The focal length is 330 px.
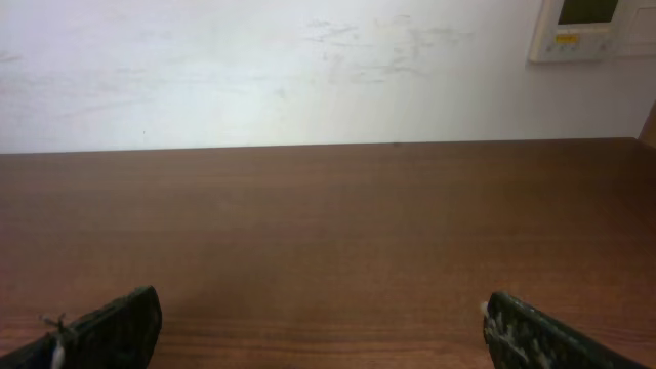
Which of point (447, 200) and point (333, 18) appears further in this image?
point (333, 18)

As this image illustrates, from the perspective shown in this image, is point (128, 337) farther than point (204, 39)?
No

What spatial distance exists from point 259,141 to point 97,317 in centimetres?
57.5

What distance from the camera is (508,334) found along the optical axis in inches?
3.28

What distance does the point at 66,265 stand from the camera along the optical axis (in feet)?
1.191

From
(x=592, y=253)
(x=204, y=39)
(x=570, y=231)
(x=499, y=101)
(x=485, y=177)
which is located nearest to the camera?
(x=592, y=253)

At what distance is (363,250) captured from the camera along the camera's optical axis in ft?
1.209

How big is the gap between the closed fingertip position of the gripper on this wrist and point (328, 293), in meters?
0.234

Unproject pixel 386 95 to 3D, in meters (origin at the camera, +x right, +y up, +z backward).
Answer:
(0.109, 0.155, -0.586)

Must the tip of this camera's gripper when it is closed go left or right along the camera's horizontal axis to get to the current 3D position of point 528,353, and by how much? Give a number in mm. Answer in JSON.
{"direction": "right", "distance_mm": 47}

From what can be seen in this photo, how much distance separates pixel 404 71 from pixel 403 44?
0.043 meters

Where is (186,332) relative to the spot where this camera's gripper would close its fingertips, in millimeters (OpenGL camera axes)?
(-120, -94, -191)

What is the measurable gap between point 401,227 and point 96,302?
0.329m

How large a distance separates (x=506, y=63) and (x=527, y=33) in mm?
51

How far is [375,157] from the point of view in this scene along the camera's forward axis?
576 mm

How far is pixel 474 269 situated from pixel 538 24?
1.394 ft

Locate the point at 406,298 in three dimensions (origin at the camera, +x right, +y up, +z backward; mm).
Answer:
(76, -107, -310)

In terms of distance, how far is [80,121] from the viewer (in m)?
0.613

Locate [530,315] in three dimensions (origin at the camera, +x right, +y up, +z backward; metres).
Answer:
(0.047, -0.030, -0.076)

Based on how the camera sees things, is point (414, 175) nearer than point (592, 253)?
No

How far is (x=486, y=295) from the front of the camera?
1.014 ft

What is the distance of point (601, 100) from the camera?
0.583m

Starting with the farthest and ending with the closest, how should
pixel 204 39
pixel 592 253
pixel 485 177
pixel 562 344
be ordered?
pixel 204 39 > pixel 485 177 > pixel 592 253 > pixel 562 344

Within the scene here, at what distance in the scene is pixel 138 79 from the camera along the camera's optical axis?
575 millimetres

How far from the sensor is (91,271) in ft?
1.161

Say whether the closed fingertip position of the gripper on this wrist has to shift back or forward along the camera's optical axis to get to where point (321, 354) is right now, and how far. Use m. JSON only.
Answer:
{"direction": "forward", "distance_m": 0.170}

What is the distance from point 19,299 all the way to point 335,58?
0.508 m
